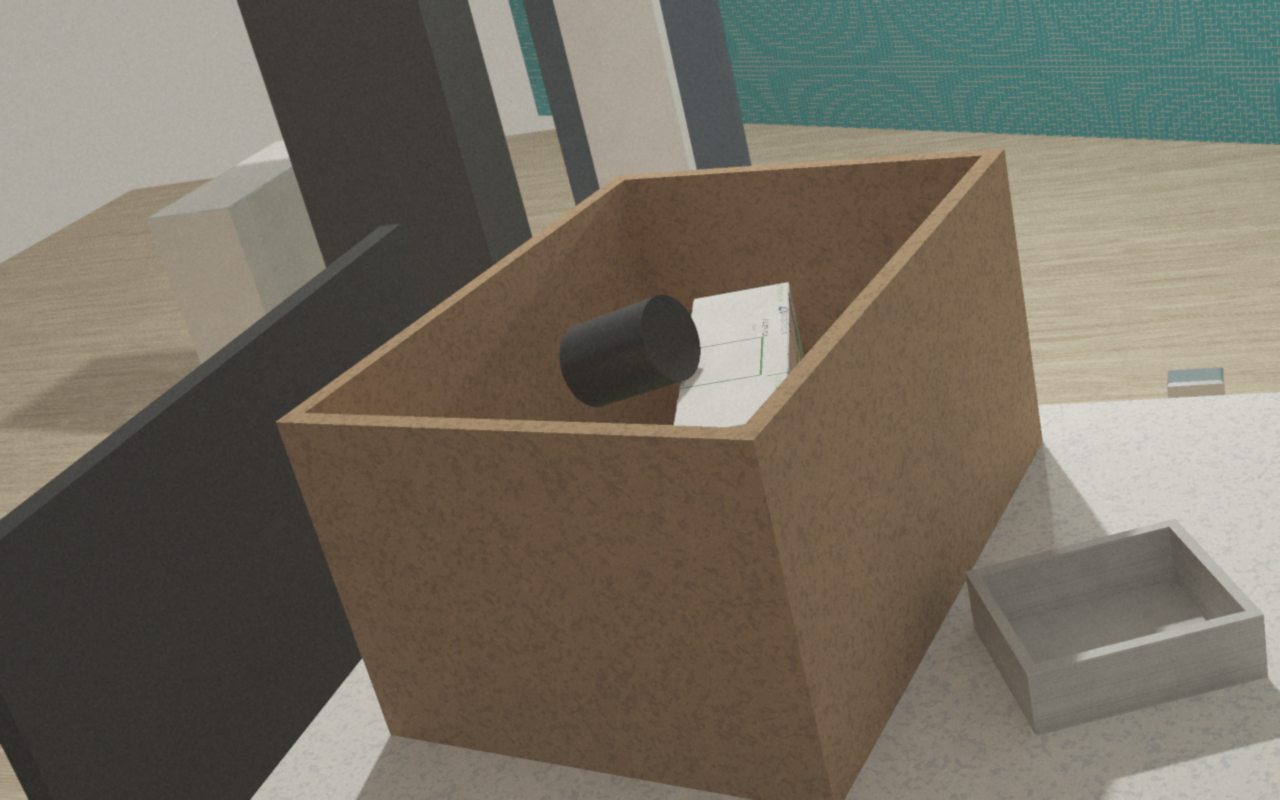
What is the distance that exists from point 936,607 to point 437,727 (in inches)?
12.11

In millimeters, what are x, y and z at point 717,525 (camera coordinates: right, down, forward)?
(37, 60, 712)

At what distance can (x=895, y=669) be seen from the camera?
83.2 cm

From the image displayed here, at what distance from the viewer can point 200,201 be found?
3.515 m

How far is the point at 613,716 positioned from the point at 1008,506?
0.336 m

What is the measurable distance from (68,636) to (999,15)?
153.80 inches

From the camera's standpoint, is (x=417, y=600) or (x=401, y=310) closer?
(x=417, y=600)

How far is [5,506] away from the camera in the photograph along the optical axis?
361.5 centimetres

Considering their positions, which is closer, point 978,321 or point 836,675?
point 836,675

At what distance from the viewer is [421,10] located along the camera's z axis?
2890 mm

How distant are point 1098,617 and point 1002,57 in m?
3.769

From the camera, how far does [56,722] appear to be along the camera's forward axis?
863mm

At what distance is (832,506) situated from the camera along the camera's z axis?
0.754 meters

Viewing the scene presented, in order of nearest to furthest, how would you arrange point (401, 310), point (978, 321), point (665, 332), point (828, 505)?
1. point (828, 505)
2. point (665, 332)
3. point (978, 321)
4. point (401, 310)

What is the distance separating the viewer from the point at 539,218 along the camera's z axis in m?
4.801

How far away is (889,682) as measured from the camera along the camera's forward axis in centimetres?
82.5

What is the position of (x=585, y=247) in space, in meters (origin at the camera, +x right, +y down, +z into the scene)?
(-0.039, -0.110, 1.077)
